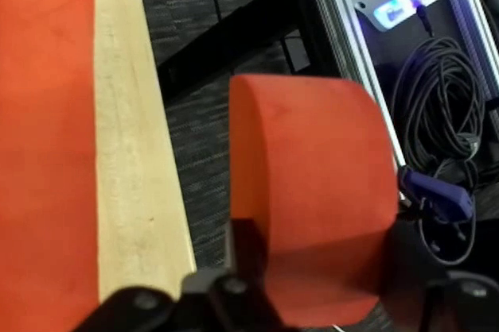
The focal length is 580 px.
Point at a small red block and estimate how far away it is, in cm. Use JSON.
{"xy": [324, 172], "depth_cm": 15.7}
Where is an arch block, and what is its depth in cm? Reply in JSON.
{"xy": [40, 163], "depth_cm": 19.4}
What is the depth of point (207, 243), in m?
1.64
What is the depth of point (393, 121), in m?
0.64
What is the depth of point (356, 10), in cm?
67.6
